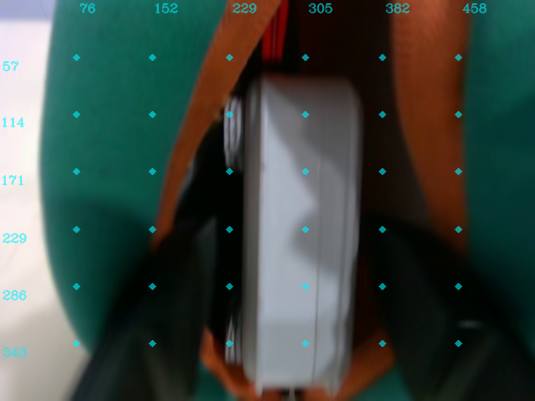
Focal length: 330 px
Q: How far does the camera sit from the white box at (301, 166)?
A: Somewhere near 7.4 cm.
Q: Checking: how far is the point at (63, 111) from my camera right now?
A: I'd say 6.1 cm.
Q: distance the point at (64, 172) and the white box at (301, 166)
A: Around 4.8 cm.
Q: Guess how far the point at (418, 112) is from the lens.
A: About 6.5 cm.
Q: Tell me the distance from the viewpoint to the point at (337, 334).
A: About 8.0 cm.
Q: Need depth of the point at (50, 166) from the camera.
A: Estimated at 6.3 cm.
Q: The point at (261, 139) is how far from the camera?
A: Around 7.5 cm.
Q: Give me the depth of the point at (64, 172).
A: It's roughly 6.3 cm from the lens.
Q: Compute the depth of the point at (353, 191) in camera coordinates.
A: Maybe 7.6 cm.
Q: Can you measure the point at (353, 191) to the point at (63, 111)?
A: About 6.2 cm apart.
